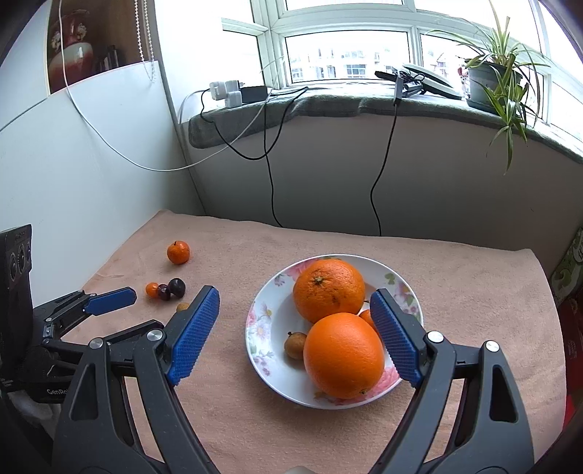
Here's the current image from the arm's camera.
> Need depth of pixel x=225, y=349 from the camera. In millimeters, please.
221 mm
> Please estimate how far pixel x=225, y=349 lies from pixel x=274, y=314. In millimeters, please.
72 mm
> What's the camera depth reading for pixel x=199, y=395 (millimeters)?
172 mm
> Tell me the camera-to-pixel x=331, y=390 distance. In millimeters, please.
134 mm
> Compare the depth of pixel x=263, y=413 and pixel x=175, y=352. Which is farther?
Pixel x=263, y=413
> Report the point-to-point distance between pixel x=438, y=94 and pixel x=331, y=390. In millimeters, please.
686 mm
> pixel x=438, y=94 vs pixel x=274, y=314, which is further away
Pixel x=438, y=94
